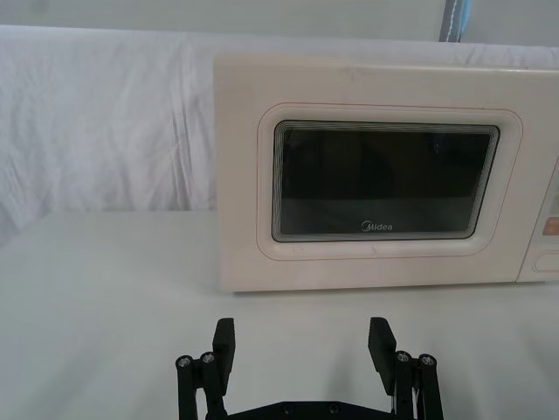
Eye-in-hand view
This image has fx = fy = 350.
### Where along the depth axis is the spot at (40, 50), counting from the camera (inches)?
around 22.7 in

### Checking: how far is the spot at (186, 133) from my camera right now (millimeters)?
around 643 mm

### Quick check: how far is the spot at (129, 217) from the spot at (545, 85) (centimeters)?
around 59.6 cm

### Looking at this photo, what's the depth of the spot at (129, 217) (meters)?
around 0.599 m

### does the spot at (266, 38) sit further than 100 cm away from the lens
no

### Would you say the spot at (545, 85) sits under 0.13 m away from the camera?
no

